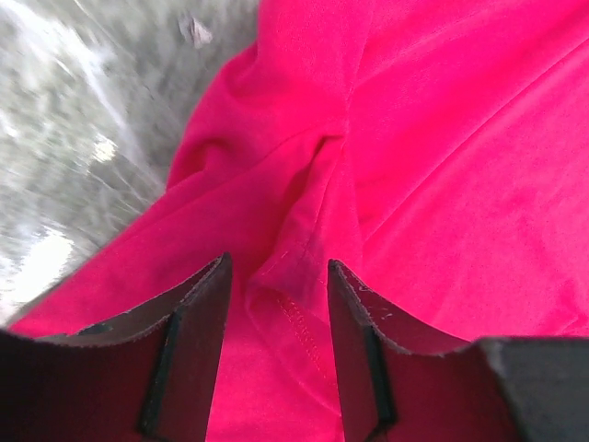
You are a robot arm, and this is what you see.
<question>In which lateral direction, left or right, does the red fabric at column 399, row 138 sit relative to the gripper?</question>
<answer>right</answer>
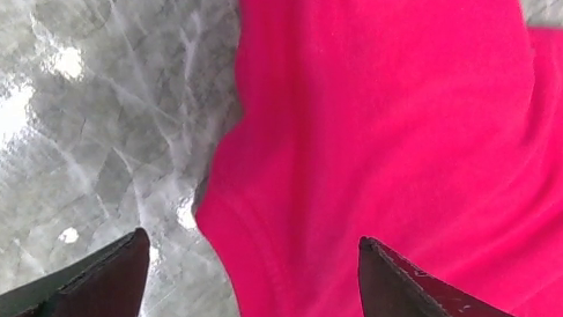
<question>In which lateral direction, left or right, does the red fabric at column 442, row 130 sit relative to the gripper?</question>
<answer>right</answer>
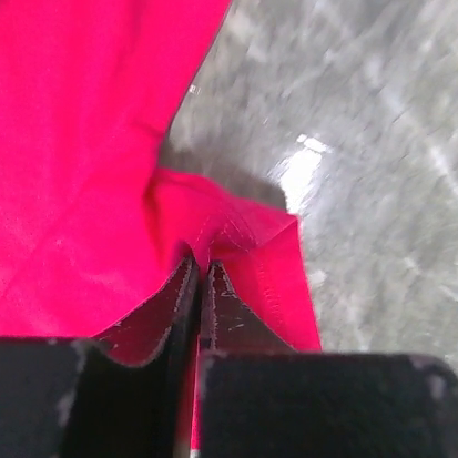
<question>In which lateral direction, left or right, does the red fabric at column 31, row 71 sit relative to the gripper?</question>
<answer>left</answer>
